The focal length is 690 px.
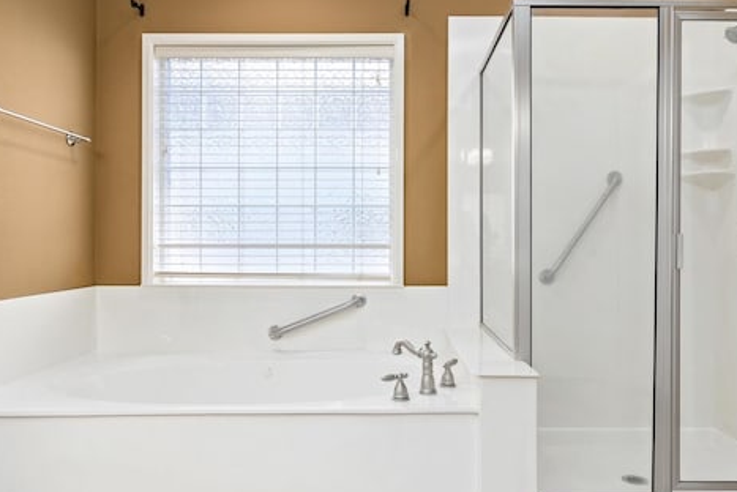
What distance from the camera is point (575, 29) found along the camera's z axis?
2488 mm

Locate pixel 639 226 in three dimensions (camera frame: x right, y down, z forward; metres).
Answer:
(0.98, -0.07, 2.44)

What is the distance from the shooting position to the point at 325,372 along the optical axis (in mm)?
3116

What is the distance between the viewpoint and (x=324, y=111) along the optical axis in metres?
3.37

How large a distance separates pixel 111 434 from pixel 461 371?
133cm

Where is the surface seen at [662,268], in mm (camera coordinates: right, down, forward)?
(1028, 80, 2373)

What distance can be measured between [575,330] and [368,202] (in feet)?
4.10

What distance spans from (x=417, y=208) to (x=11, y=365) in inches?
71.7

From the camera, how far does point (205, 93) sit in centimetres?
340

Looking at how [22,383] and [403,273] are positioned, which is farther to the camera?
[403,273]

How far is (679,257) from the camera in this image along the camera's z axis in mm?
2363

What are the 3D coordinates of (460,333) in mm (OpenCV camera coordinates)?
(411, 392, 3069)

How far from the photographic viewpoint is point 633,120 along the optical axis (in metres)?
2.50

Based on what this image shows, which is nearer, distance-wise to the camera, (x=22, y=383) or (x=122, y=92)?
(x=22, y=383)

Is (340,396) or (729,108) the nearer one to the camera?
(729,108)

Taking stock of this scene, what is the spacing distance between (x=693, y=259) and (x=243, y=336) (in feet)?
6.67

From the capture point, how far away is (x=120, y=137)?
11.1ft

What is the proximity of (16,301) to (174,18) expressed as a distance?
1.53 meters

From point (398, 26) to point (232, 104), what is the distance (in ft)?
2.92

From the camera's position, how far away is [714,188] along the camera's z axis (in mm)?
2413

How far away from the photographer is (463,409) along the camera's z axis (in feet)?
7.25
